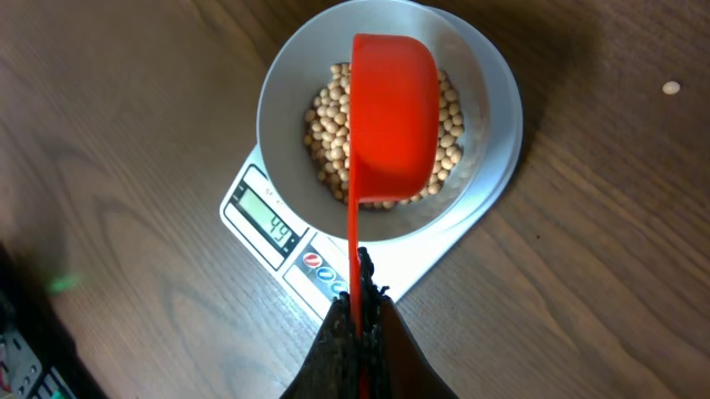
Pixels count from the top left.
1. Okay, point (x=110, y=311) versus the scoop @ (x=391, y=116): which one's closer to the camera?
The scoop @ (x=391, y=116)
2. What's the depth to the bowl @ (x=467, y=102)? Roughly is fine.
~19cm
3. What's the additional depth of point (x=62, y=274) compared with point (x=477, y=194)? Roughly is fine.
~19cm
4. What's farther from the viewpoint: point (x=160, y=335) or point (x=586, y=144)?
Point (x=160, y=335)
